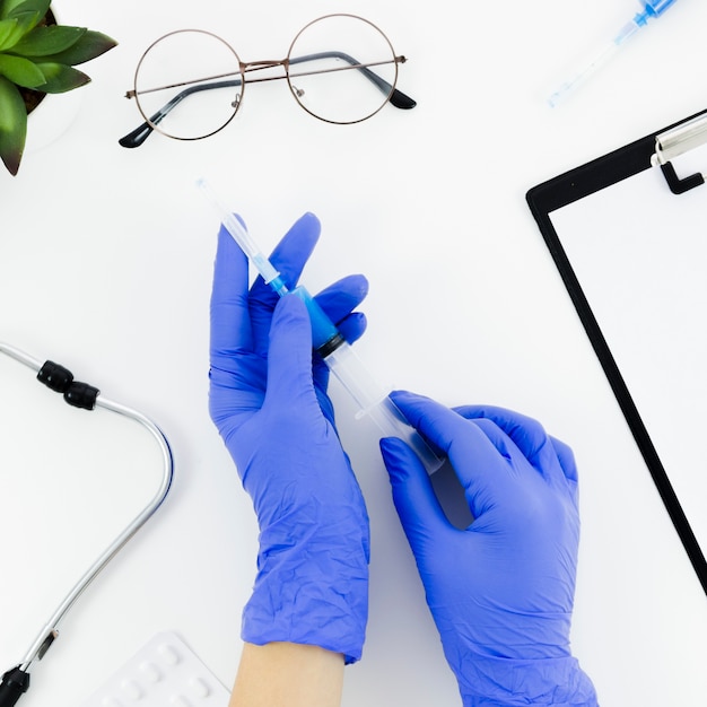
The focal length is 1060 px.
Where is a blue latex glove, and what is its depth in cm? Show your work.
Location: (290, 451)
Edge pixels: (223, 230), (317, 644)
Size in the image = sqrt((317 - 223)**2 + (644 - 230)**2) = 425 px
Real size ~ 19.0 cm
Depth = focal length * real size / size in the image = 1060 * 19.0 / 425 = 47.4 cm
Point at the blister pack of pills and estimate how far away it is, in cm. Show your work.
Location: (162, 679)
Edge pixels: (81, 703), (214, 675)
Size in the image = sqrt((214 - 81)**2 + (703 - 675)**2) = 136 px
Real size ~ 6.5 cm
Depth = focal length * real size / size in the image = 1060 * 6.5 / 136 = 50.7 cm
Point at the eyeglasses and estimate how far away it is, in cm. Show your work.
Location: (219, 78)
Edge pixels: (127, 94), (404, 60)
Size in the image = sqrt((404 - 127)**2 + (94 - 60)**2) = 279 px
Real size ~ 14.0 cm
Depth = focal length * real size / size in the image = 1060 * 14.0 / 279 = 53.2 cm
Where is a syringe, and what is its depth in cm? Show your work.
Location: (330, 343)
Edge pixels: (199, 181), (434, 470)
Size in the image = sqrt((434 - 199)**2 + (470 - 181)**2) = 372 px
Real size ~ 17.4 cm
Depth = focal length * real size / size in the image = 1060 * 17.4 / 372 = 49.6 cm
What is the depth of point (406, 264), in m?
0.53
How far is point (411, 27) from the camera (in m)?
0.54
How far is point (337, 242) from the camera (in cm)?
53.0
